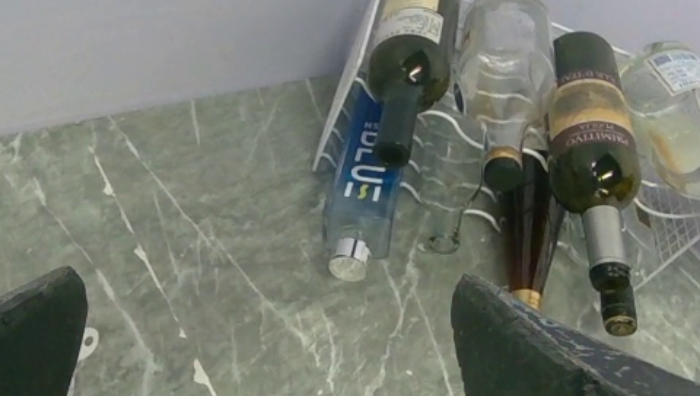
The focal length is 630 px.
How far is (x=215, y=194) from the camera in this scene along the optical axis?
1.940 ft

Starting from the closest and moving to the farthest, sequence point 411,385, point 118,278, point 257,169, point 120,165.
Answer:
point 118,278
point 411,385
point 120,165
point 257,169

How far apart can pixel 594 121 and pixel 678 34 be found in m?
0.31

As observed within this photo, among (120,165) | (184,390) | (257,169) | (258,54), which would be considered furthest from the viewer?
(258,54)

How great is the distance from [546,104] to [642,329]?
256 millimetres

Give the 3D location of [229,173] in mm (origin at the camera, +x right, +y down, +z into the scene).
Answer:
(-120, -24, 614)

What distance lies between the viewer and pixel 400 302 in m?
0.59

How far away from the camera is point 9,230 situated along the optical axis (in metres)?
0.49

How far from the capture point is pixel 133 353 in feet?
1.53

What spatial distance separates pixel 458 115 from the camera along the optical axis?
0.60 meters

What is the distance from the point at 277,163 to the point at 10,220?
0.26 m

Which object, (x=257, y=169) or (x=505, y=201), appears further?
(x=505, y=201)

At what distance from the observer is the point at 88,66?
557mm

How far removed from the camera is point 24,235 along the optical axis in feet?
1.63

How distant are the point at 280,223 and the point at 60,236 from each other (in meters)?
0.20

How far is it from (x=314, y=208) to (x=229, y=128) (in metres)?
0.13

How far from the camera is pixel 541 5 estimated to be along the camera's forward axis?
63.9 centimetres

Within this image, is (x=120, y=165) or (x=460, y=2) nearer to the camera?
(x=120, y=165)

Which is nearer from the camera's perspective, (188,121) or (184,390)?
(184,390)

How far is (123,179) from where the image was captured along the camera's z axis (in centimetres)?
56.6

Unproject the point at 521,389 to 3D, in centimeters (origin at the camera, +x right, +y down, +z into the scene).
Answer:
(2.8, 3.2, 10.6)

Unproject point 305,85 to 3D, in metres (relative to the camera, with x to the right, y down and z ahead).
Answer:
(-0.054, -0.132, 0.740)

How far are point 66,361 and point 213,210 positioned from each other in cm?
45.2
